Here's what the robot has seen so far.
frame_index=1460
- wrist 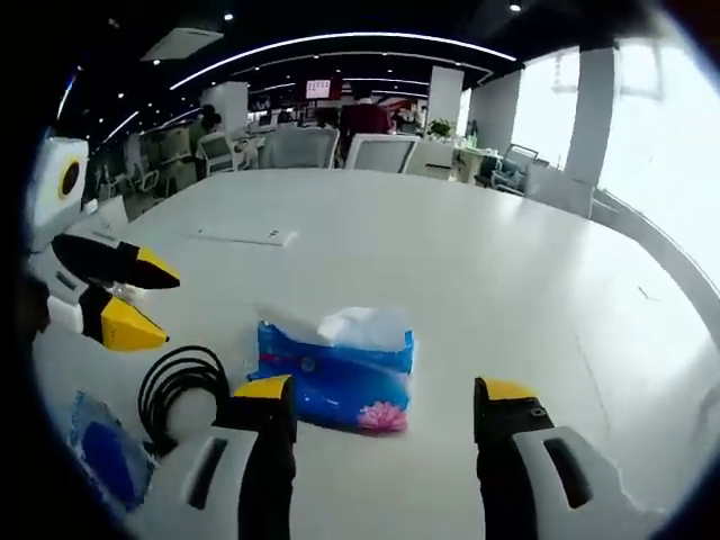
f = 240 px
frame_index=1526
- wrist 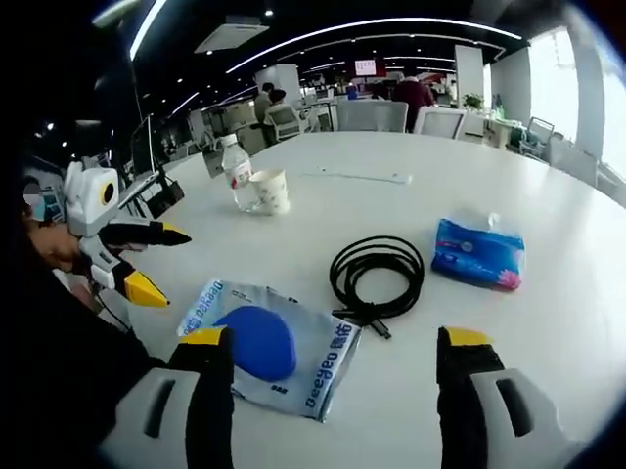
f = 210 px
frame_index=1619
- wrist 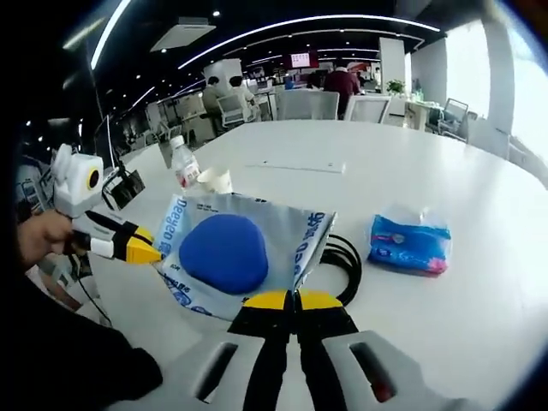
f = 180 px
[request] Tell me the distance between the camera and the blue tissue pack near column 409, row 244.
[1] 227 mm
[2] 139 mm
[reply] 1
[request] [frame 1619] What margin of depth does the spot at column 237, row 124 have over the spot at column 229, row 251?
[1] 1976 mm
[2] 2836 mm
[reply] 2
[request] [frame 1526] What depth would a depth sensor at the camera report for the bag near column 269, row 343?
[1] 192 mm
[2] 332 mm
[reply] 1
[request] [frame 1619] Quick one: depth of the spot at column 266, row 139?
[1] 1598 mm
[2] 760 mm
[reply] 2
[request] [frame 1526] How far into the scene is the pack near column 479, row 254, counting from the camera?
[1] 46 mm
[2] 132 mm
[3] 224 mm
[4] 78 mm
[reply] 3
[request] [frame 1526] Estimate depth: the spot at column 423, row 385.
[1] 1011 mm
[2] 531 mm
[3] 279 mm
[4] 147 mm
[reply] 4
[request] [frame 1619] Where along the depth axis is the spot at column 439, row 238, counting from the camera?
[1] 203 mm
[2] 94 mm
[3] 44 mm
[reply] 1
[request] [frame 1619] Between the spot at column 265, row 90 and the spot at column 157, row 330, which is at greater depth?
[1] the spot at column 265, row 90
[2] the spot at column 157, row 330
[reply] 1
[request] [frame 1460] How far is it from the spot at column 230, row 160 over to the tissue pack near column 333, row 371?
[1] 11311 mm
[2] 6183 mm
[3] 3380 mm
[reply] 3
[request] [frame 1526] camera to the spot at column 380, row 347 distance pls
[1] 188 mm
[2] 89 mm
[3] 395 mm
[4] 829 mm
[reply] 1
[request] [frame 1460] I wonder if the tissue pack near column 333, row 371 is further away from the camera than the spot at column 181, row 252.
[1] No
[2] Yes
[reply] 1
